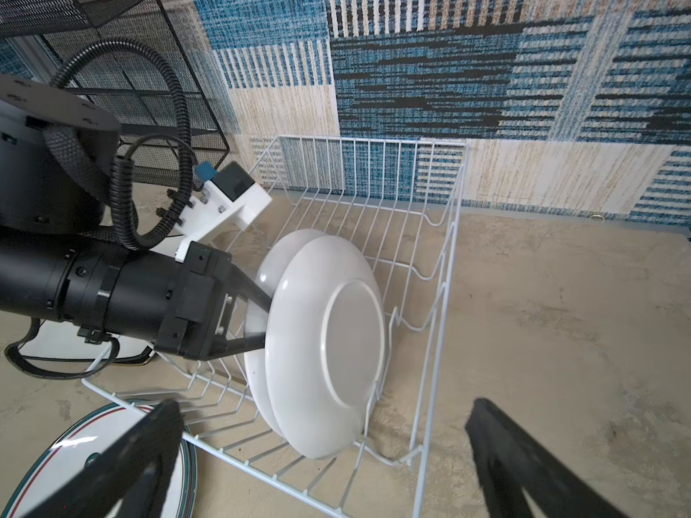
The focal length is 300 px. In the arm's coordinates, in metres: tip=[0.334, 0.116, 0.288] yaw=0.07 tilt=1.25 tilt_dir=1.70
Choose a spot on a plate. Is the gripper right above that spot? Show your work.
Plate: at (326, 335)
Going straight down, the gripper lands at: (369, 514)
Gap right in the image ~ -0.018 m
Gap up in the image ~ 0.099 m
Image right, in the arm's axes = (cos(yaw), sin(yaw)) = (cos(0.07), sin(0.07)) = (0.998, 0.070)
Image up, in the arm's axes = (-sin(yaw), cos(yaw)) = (-0.070, 0.998)
Move = gap right * image right + gap up * image up = -0.018 * (0.998, 0.070) + 0.099 * (-0.070, 0.998) = (-0.025, 0.098) m
Target = tip + move = (0.334, 0.116) + (-0.025, 0.098) = (0.309, 0.214) m
Distance to move = sqrt((-0.025)**2 + 0.098**2) = 0.101 m
Lined up (within 0.02 m)? 0.101 >= 0.02, so no
